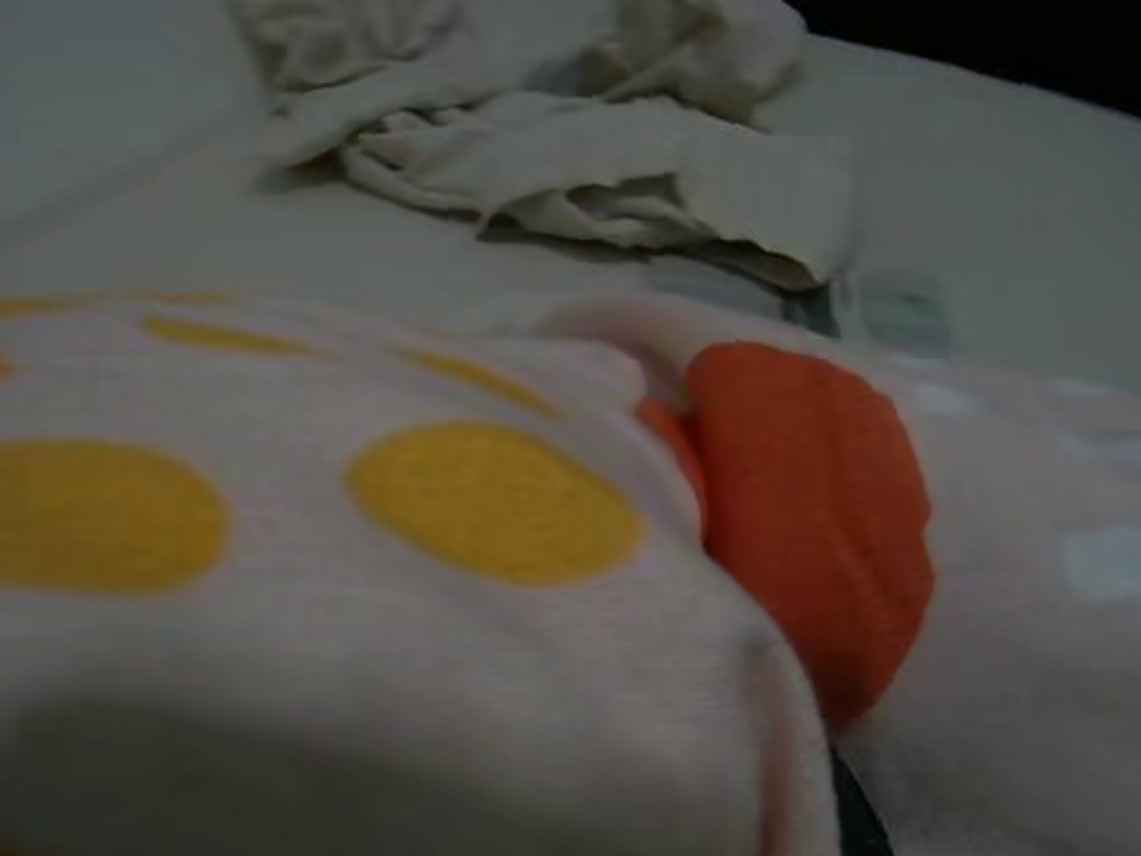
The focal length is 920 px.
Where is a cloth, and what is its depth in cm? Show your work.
Location: (489, 110)
Endpoints: (267, 144), (841, 144)
Apparent size = 841 - 267 = 574 px
True size ≈ 43.3 cm
Distance = focal length · true size / apparent size = 920 · 43.3 / 574 = 69.4 cm
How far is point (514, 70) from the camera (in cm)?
72.9
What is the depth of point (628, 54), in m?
0.692
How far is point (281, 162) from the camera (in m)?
0.703
